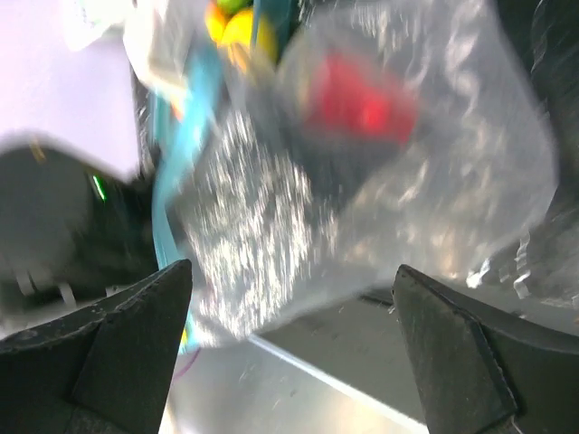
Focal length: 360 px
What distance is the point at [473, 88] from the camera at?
28 cm

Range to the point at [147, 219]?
19 cm

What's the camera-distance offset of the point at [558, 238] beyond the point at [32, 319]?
10 cm

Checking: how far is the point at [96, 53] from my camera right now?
77 cm

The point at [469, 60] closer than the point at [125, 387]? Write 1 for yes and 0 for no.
0

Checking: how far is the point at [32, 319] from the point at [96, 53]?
79 cm

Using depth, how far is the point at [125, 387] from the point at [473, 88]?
31 cm

